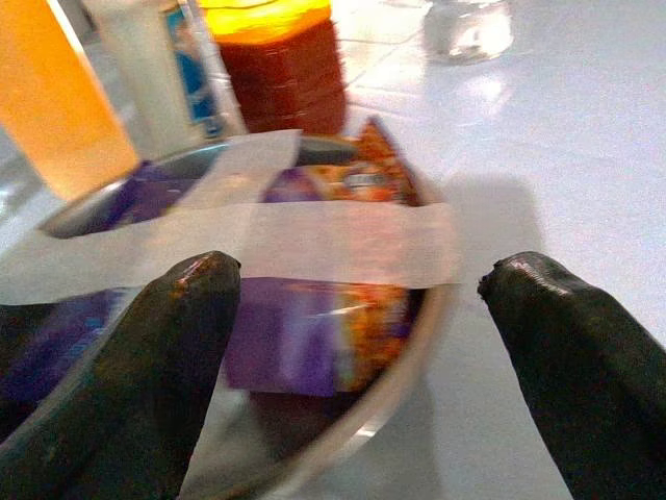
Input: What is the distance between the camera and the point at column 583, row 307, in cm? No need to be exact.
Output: 7 cm.
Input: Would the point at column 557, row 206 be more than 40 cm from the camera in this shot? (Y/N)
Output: N.
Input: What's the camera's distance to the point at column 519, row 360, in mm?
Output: 87 mm.
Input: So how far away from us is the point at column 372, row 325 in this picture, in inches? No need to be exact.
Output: 4 in.
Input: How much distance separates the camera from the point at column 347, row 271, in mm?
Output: 121 mm.
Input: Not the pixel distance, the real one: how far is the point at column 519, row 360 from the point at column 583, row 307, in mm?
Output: 24 mm.
